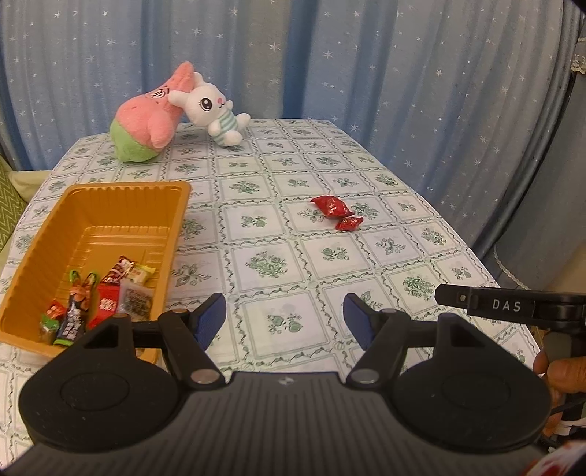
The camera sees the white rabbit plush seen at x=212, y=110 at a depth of 20.7 in.
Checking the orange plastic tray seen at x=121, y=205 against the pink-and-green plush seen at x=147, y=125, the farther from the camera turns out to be the pink-and-green plush.
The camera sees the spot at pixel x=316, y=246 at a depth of 15.5 in.
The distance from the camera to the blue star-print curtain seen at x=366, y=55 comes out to 29.0 in.
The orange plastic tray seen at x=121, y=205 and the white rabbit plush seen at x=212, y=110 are 11.5 in apart.
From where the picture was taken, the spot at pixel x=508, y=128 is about 32.2 in away.
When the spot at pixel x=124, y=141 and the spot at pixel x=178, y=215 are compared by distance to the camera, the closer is the spot at pixel x=178, y=215.
